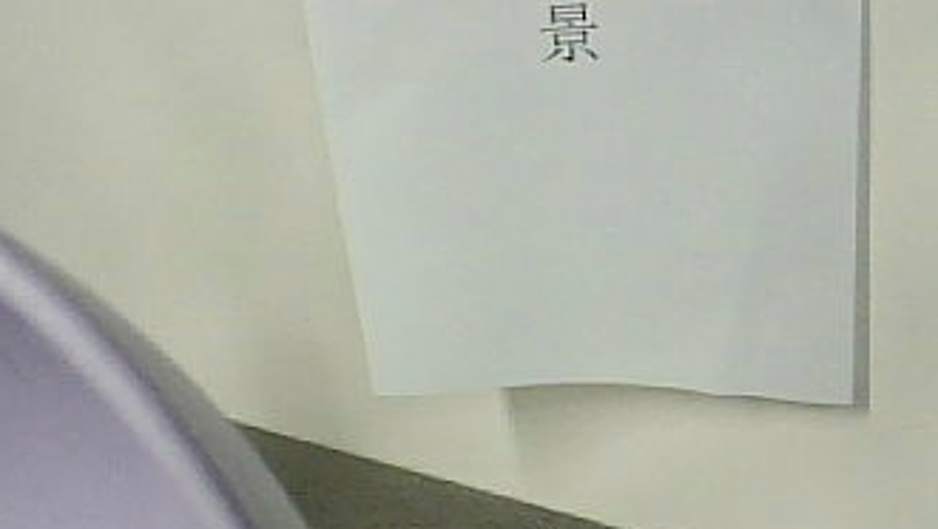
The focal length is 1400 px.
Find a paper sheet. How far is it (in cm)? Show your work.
Position in the image: (586, 24)
Edges: (325, 110), (859, 110)
Size in pixels = 859 - 325 = 534 px
Physical size ~ 20.7 cm
Depth = focal length * physical size / size in pixels = 1400 * 20.7 / 534 = 54.3 cm
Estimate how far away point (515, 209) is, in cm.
58.1
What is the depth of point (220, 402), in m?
0.87
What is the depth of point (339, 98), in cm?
56.8
